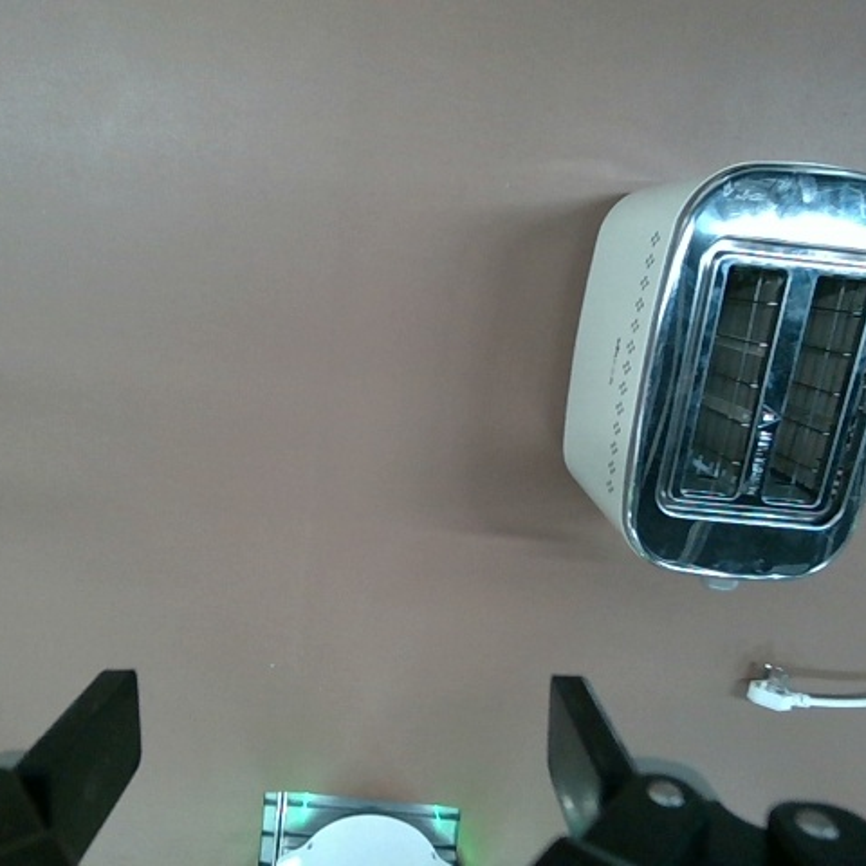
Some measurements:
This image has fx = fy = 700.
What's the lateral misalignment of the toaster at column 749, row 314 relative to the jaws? Best guess: 9.1 in to the right.
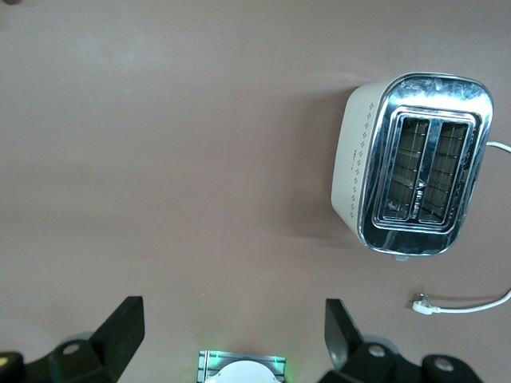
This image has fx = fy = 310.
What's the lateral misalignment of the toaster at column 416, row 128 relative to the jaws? Best guess: 9.2 in to the right.
